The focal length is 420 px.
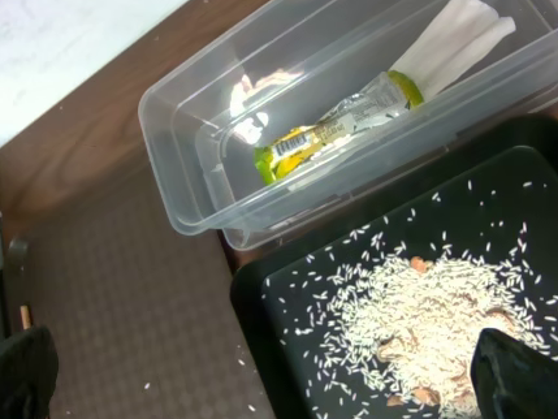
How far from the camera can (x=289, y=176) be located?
0.280m

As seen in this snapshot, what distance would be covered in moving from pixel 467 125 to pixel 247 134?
0.629 ft

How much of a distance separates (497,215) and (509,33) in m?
0.136

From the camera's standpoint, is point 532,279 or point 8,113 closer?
point 532,279

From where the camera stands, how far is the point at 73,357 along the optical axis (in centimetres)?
45.5

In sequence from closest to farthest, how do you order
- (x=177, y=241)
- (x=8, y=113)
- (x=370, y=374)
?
(x=370, y=374)
(x=177, y=241)
(x=8, y=113)

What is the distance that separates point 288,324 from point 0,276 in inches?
15.69

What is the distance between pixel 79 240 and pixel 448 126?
1.320 ft

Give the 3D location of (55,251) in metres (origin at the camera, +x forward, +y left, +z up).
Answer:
(0.492, 0.269, -0.051)

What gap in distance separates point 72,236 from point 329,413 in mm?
346

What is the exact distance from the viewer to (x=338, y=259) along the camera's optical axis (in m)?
0.356

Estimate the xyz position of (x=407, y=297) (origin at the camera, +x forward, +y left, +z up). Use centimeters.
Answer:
(32.9, -9.9, -6.8)

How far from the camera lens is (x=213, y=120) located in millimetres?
395

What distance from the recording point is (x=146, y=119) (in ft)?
1.080

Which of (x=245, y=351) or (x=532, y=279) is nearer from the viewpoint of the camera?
(x=532, y=279)

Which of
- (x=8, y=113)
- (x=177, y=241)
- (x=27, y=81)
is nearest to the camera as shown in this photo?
(x=177, y=241)

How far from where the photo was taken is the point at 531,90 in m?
0.308

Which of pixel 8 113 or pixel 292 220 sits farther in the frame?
pixel 8 113

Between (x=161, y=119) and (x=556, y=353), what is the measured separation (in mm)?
334

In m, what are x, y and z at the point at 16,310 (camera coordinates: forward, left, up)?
(0.502, 0.324, -0.124)

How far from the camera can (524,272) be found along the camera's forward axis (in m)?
0.303

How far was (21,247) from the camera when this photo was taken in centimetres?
51.7

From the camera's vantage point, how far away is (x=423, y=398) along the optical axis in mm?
313
